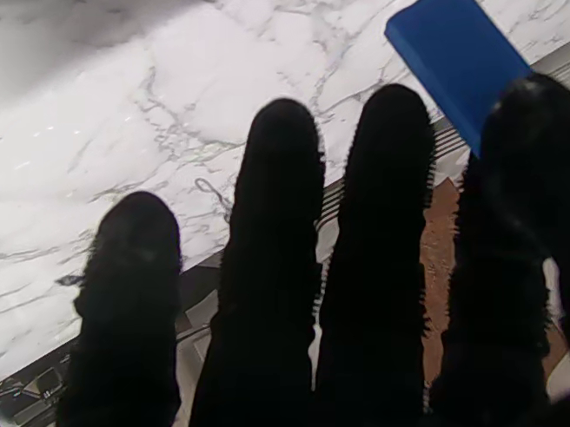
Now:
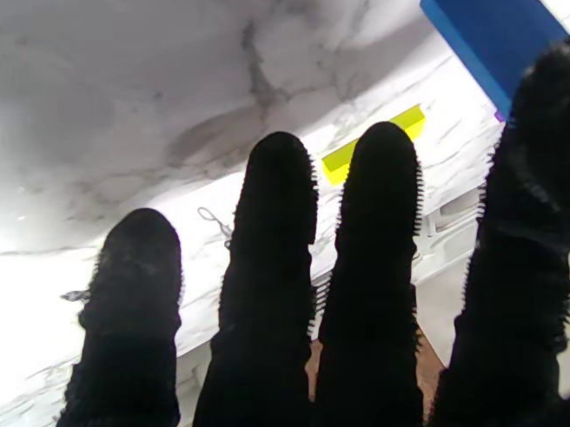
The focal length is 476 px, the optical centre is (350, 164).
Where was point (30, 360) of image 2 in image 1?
[96, 161]
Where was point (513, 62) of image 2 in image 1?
moved
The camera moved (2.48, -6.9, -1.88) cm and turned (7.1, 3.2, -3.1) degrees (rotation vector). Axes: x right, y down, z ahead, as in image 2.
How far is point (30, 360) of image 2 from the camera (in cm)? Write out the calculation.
Same point in image 1: (96, 161)
Lens distortion: small
Corrected for the turn = (96, 161) rotated by (-7.1, -3.2, 3.1) degrees = (58, 206)
Parallax in y = 206 - 360 = -154 px
Pixels from centre = 206 - 164 = 42 px
Depth = (focal length * move down - pixels from centre * move ahead) / parallax = (476 * (-6.9) - 42 * (-1.88)) / (-154) = (-3284.4 - (-78.96)) / (-154) = -3205.44 / (-154) = 20.8 cm
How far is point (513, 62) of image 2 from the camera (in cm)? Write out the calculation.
Same point in image 1: it moved, so can't triangulate
Depth by eye ≈ 9.8 cm
